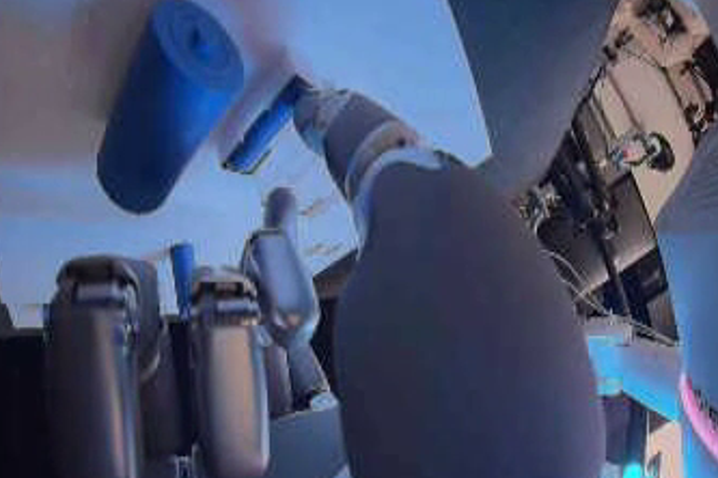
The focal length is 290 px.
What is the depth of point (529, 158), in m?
0.399
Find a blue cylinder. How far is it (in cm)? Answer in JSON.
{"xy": [184, 76], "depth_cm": 6.7}
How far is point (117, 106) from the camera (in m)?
0.075
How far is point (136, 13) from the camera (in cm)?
7.0
